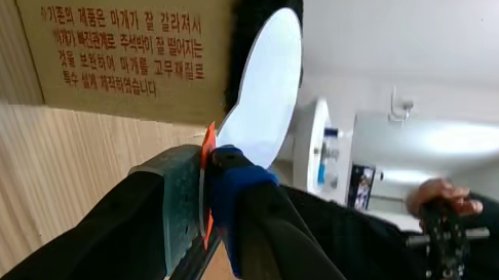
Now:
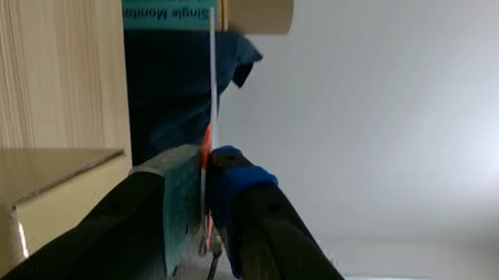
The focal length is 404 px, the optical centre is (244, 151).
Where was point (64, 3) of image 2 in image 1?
out of view
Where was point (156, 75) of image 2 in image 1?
out of view
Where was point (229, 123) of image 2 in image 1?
out of view
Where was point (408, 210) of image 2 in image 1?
out of view
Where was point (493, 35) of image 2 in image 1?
out of view
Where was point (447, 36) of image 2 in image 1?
out of view
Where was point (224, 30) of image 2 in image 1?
out of view
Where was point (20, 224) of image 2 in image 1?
out of view
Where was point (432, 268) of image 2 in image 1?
out of view
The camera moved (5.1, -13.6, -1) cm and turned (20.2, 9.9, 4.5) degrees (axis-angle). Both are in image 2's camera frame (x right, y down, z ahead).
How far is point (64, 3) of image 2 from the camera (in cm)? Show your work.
Same point in image 1: out of view, so can't triangulate
Depth by eye ≈ 34.5 cm
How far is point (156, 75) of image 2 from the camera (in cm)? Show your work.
Same point in image 1: out of view, so can't triangulate
Depth by eye ≈ 52.7 cm
